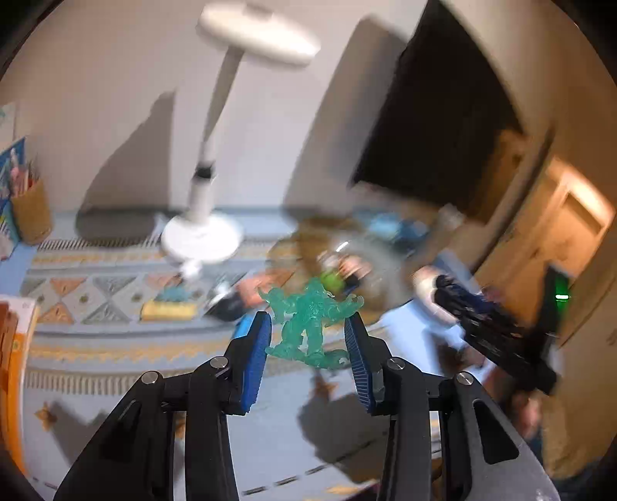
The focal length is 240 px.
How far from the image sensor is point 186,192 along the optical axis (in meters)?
0.450

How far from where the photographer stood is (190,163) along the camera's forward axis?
412 mm

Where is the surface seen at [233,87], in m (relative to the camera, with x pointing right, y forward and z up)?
(-0.133, 0.339, 0.314)

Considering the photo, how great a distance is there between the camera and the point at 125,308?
26.7 centimetres

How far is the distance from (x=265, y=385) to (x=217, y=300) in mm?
150

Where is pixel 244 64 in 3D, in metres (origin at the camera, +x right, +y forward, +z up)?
(-0.111, 0.314, 0.350)

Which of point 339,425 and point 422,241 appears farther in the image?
point 422,241

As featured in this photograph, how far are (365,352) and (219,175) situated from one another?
475 mm

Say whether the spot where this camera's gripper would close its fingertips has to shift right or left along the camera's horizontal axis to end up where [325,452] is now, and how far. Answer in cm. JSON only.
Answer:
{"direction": "right", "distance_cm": 2.4}

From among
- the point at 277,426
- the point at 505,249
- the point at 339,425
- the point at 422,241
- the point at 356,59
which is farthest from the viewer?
the point at 505,249

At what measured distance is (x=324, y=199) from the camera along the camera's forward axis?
0.616 m

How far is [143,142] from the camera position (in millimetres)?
334

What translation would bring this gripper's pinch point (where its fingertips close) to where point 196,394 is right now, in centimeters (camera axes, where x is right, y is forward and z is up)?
(-3.3, -7.2, -0.7)

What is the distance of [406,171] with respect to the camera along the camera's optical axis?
1.678 ft

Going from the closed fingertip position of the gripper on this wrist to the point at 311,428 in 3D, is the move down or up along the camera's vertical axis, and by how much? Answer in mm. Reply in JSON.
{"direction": "down", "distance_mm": 178}

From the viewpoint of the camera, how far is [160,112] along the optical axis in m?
0.312

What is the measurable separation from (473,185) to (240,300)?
32.88 inches

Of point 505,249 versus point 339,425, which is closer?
point 339,425

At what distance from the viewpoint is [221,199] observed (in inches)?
19.67

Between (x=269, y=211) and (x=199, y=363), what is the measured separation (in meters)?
0.399

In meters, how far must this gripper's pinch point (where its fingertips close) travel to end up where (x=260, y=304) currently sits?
0.248

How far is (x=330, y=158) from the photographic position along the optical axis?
535mm

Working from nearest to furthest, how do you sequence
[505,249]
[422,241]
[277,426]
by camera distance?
[277,426] < [422,241] < [505,249]

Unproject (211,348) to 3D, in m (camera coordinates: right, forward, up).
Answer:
(-0.126, 0.282, -0.122)

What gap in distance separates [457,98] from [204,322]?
714 millimetres

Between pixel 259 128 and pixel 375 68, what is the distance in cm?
30.4

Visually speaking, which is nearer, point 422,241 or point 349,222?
point 349,222
